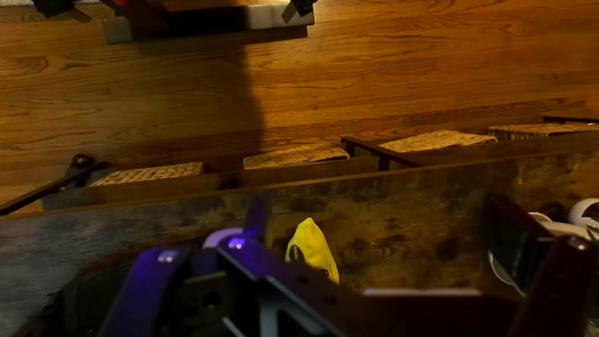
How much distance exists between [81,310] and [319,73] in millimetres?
1116

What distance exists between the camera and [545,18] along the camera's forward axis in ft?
5.114

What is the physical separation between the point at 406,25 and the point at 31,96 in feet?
4.437

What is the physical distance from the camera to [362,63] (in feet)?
4.862

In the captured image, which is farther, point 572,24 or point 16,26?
point 572,24

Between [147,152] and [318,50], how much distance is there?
2.401 feet

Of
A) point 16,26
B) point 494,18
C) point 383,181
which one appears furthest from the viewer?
point 494,18

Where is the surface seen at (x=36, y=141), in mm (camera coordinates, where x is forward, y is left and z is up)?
(1364, 913, 92)

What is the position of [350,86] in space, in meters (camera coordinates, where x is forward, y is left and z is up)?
(1.494, -0.195, 0.314)

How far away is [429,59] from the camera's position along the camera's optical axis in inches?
59.86

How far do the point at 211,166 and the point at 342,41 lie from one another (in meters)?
0.677

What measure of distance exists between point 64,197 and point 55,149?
600mm

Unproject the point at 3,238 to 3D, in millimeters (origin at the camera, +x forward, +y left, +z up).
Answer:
(648, 489, -116)

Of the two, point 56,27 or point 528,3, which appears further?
point 528,3

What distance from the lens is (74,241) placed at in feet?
2.183

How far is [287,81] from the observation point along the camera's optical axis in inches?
57.18

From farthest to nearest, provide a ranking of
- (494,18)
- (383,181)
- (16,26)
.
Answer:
(494,18)
(16,26)
(383,181)

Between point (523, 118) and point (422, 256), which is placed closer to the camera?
point (422, 256)

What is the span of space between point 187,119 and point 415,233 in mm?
972

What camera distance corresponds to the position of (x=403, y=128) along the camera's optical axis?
61.60 inches

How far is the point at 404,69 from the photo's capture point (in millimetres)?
1513

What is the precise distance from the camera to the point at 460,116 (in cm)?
159.3

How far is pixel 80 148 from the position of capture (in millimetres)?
1391
